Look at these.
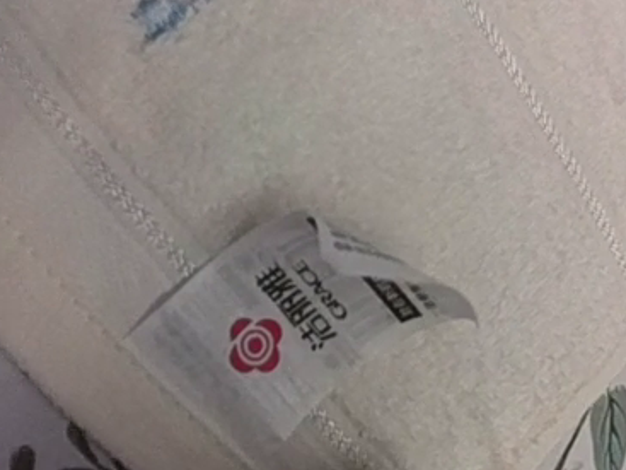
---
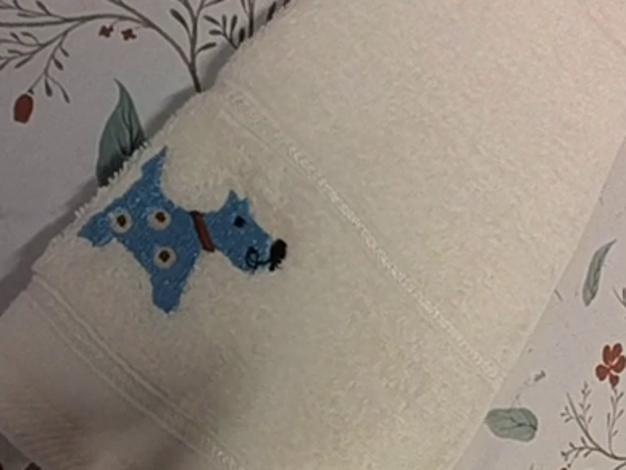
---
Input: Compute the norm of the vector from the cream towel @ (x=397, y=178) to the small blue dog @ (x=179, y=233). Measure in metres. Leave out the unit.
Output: 0.07
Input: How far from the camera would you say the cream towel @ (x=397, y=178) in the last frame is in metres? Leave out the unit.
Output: 0.17
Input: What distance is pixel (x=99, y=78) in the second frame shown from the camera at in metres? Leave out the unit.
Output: 0.14
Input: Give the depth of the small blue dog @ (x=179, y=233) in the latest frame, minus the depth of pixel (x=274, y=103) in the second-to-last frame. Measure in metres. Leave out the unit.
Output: 0.05
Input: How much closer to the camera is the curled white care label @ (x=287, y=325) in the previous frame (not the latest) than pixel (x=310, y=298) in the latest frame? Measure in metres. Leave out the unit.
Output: 0.06
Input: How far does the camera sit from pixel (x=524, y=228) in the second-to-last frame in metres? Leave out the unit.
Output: 0.11
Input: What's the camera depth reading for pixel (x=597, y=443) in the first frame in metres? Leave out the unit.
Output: 0.12
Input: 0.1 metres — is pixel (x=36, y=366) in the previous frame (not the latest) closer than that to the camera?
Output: yes
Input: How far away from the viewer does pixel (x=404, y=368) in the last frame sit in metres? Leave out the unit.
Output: 0.16
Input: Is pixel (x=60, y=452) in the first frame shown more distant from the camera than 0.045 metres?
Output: yes
